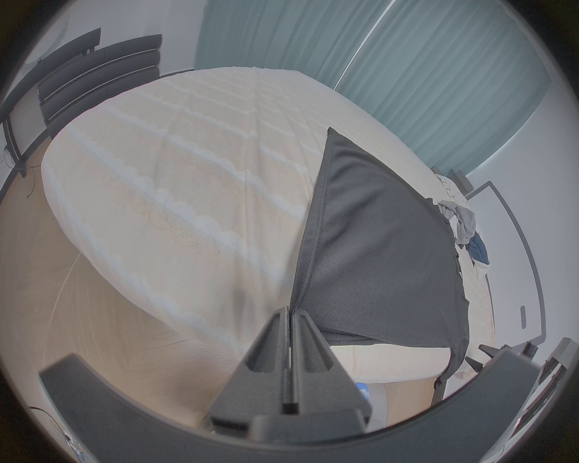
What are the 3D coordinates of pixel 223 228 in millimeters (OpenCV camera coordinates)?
(-59, -3, 136)

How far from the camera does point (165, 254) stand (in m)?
0.107

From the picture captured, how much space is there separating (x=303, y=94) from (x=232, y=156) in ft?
1.749

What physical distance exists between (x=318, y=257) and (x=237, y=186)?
0.114 metres

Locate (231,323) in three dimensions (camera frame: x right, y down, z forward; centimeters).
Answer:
(-4.5, 7.3, 10.9)

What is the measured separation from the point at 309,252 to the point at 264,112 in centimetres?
30.0

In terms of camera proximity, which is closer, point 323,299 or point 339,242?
point 323,299

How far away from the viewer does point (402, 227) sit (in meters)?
0.245

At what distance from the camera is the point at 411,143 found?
1.178m

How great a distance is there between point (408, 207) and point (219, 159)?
0.375 metres

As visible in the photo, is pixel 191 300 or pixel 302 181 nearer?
pixel 191 300

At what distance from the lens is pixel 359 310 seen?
14.4 cm

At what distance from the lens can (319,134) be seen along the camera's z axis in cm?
31.1

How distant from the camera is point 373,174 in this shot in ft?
0.962

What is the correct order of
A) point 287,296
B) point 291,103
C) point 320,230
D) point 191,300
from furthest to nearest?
point 291,103
point 320,230
point 287,296
point 191,300

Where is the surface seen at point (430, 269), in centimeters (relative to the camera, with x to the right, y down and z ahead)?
(27.0, 7.3, 22.7)

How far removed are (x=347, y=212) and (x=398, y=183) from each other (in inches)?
10.21

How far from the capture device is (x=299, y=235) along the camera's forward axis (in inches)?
6.56

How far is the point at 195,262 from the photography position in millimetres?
115

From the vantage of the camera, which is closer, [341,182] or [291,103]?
[341,182]

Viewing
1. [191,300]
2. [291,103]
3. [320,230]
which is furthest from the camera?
[291,103]

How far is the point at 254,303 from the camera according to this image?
0.119 m

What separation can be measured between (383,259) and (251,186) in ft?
0.622
